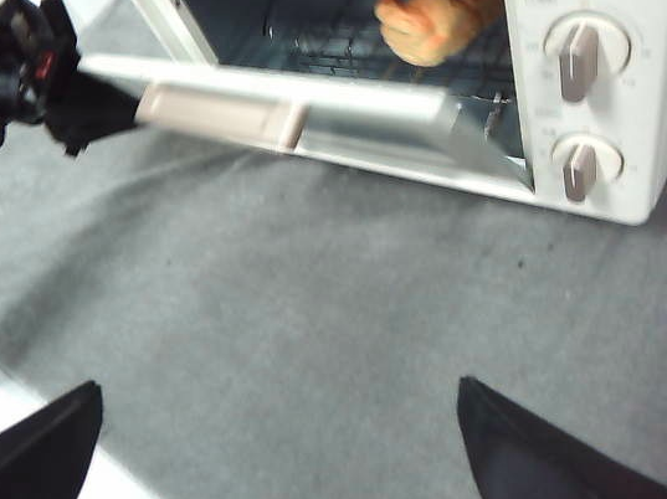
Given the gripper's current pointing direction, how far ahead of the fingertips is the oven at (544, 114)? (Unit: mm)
Approximately 208 mm.
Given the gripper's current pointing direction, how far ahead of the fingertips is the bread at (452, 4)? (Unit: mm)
Approximately 260 mm.
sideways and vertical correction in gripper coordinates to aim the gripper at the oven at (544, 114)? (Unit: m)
Shift 0.143 m right and 0.037 m up.
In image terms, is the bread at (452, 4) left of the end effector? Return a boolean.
False
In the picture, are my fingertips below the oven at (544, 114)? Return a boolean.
True.
